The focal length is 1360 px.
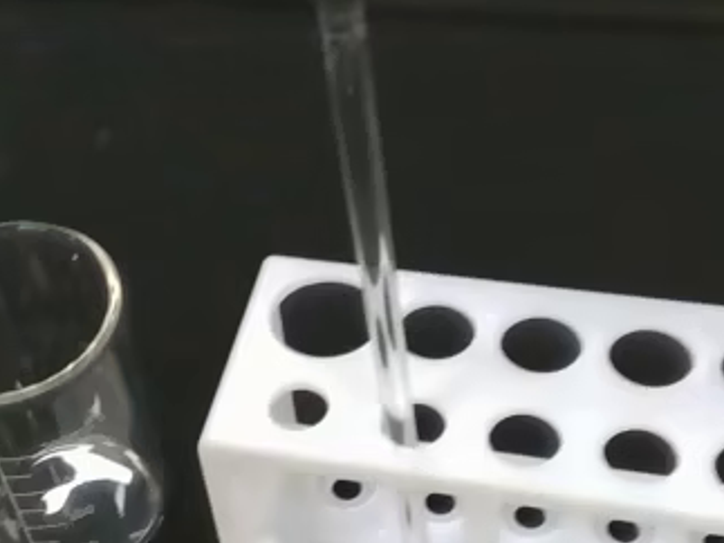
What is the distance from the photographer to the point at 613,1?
0.606 meters

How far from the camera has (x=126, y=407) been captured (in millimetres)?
386

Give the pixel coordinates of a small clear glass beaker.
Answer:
(32, 405)

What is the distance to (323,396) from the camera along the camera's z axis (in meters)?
0.360

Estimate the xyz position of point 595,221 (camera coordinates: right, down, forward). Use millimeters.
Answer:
(86, -18, 515)

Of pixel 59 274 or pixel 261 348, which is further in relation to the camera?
pixel 59 274

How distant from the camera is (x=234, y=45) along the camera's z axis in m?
0.601

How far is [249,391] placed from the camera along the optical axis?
36.0cm

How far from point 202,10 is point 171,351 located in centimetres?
20.0

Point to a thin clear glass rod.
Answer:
(368, 234)

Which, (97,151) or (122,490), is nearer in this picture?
(122,490)

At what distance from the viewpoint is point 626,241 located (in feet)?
1.661

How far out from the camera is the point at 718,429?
34.4 cm

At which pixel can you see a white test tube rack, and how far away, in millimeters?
[610,505], 330 millimeters

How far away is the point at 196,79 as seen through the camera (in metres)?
0.586

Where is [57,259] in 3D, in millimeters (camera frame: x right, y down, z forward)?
(-89, -4, 397)

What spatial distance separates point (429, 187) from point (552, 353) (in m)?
0.161

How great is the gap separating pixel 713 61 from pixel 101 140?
251mm

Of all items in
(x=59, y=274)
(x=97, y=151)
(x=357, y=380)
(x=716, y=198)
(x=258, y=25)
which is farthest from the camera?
(x=258, y=25)
